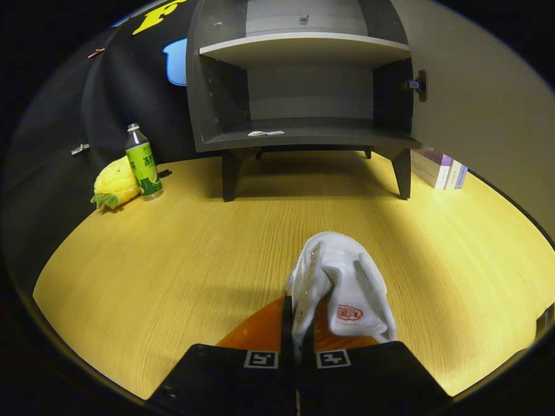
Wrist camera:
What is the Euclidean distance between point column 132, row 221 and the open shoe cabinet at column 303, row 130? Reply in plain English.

Straight-line distance, point column 132, row 221 to the open shoe cabinet at column 303, row 130: 15.7 inches.

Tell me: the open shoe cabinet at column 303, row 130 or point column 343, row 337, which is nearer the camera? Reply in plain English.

The nearer to the camera, of the open shoe cabinet at column 303, row 130 and point column 343, row 337, is point column 343, row 337.

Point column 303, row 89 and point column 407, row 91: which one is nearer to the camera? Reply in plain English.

In the comparison between point column 303, row 89 and point column 407, row 91, the closer to the camera is point column 407, row 91.

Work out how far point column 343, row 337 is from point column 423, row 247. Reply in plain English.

Straight-line distance, point column 343, row 337 to point column 423, row 247: 8.3 inches.

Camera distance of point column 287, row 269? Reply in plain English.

Looking through the camera, point column 287, row 269 is about 8.8 inches away.

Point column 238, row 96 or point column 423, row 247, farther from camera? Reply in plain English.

Between point column 238, row 96 and point column 423, row 247, the greater distance from the camera belongs to point column 238, row 96.

